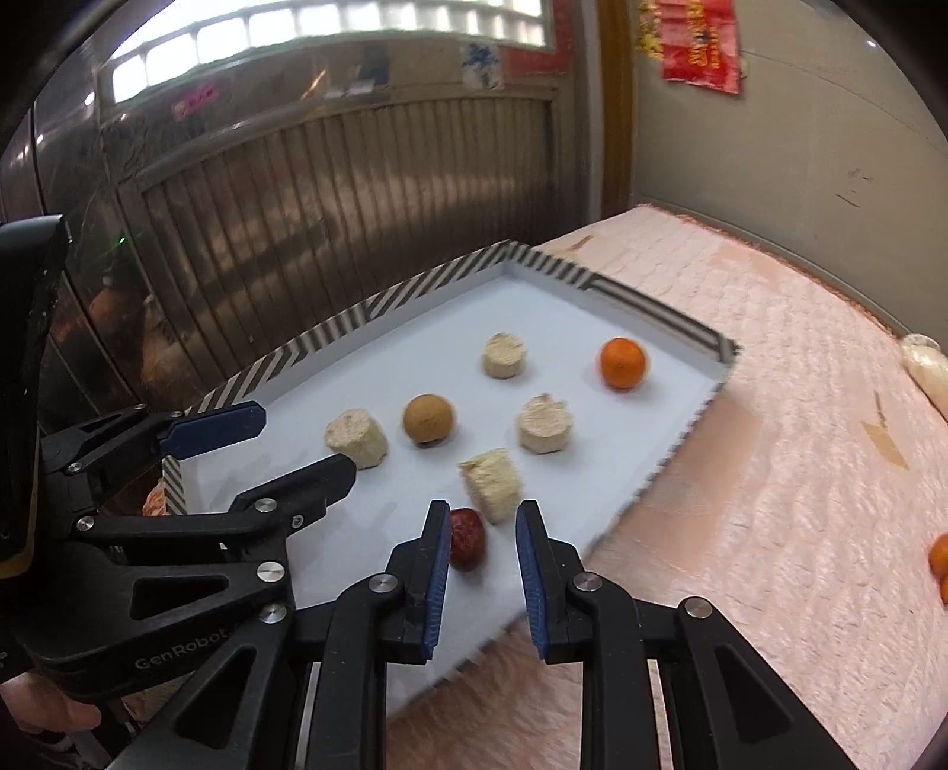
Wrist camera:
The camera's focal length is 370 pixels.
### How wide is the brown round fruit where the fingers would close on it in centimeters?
2.9 centimeters

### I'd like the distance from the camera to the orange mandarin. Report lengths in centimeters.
20.4 centimeters

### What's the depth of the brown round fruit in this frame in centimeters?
18.8 centimeters

